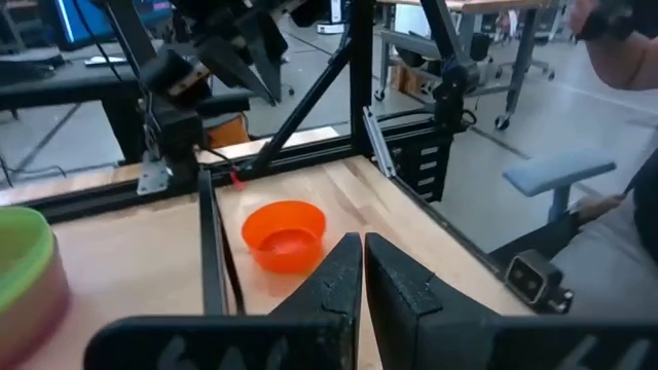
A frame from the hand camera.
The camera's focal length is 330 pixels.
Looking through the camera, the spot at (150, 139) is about 0.592 meters away.
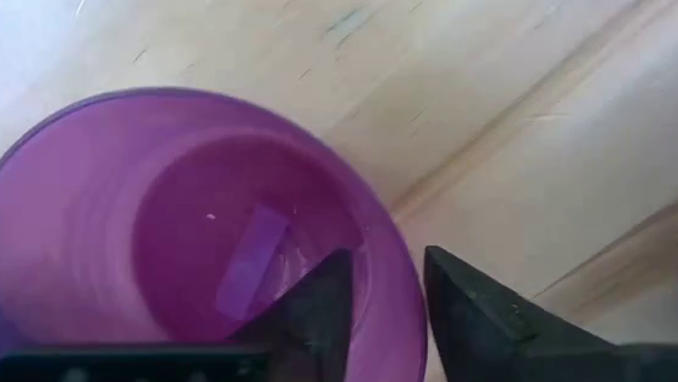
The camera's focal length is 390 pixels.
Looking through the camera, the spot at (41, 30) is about 0.138 meters away.
